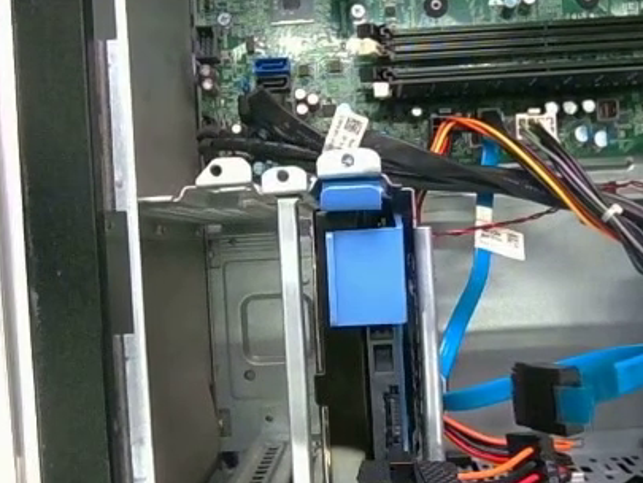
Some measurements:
Which is closer: the spot at x=467, y=415, the spot at x=50, y=8?
A) the spot at x=467, y=415 B) the spot at x=50, y=8
-> B
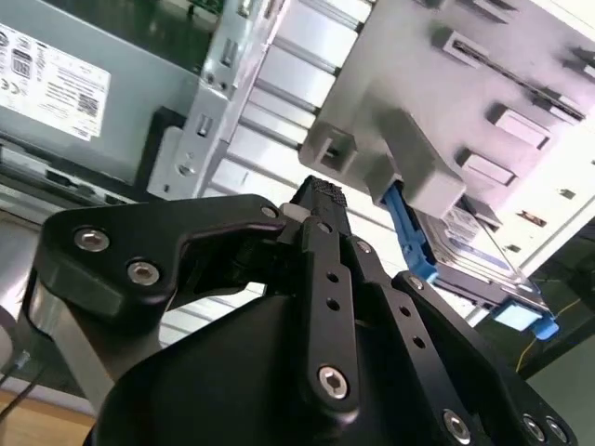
Which is closer: the spot at x=126, y=314, the spot at x=538, y=242?
A) the spot at x=126, y=314 B) the spot at x=538, y=242
-> A
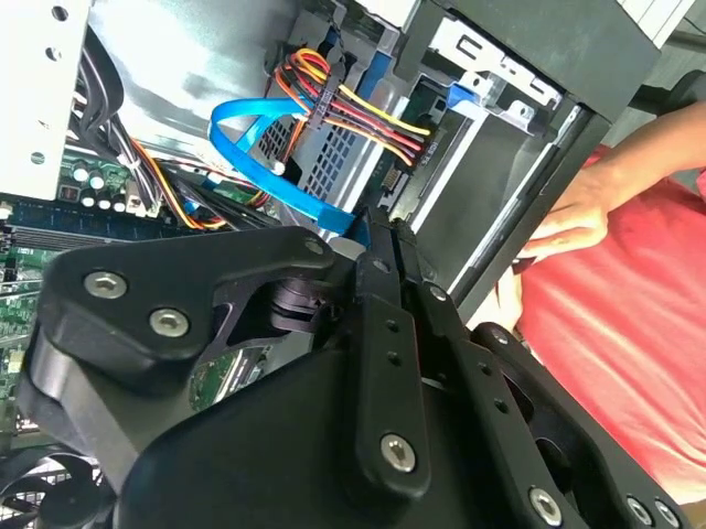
Which is closer: the spot at x=553, y=263, the spot at x=264, y=233?
A) the spot at x=553, y=263 B) the spot at x=264, y=233
-> B
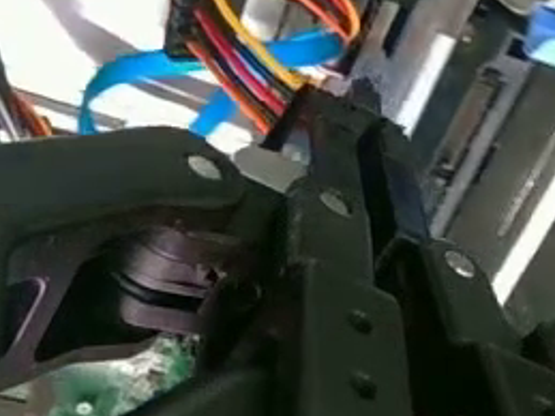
Which is closer: the spot at x=1, y=322, the spot at x=358, y=260?
A) the spot at x=358, y=260 B) the spot at x=1, y=322
-> B
